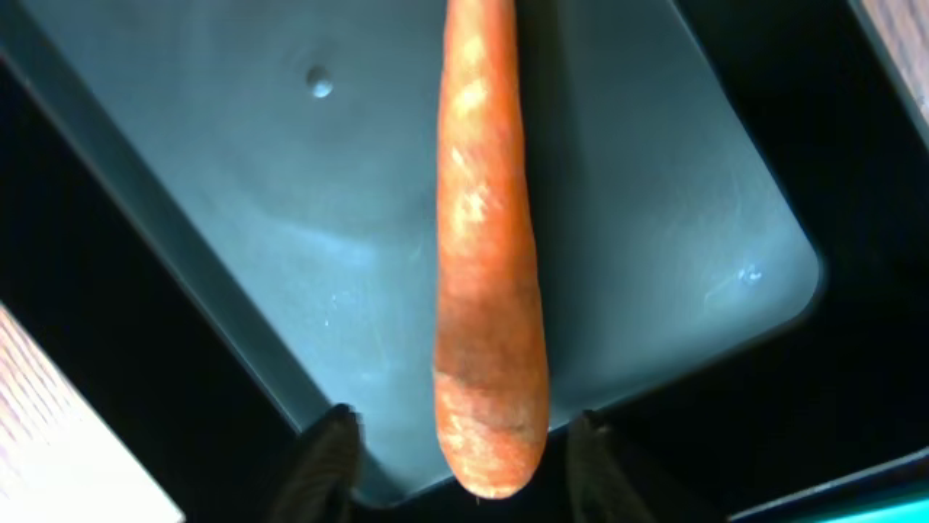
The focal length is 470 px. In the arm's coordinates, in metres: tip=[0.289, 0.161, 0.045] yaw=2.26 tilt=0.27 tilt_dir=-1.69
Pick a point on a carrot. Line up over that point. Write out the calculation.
Carrot: pixel (491, 365)
Where the gripper would land: (474, 389)
Gap right in the picture ~ 0.004 m
Gap up in the picture ~ 0.006 m
Picture right, in the arm's axes = (cos(yaw), sin(yaw)) = (cos(2.26), sin(2.26)) = (-0.636, 0.772)
Picture up, in the arm's axes = (-sin(yaw), cos(yaw)) = (-0.772, -0.636)
Move = gap right * picture right + gap up * picture up = 0.004 * (-0.636, 0.772) + 0.006 * (-0.772, -0.636) = (-0.007, -0.001) m
Target = tip + move = (0.289, 0.161) + (-0.007, -0.001) = (0.282, 0.160) m
Length of the move = sqrt((-0.007)**2 + (-0.001)**2) = 0.007 m
Lined up to begin with (within 0.02 m)? 0.007 < 0.02, so yes
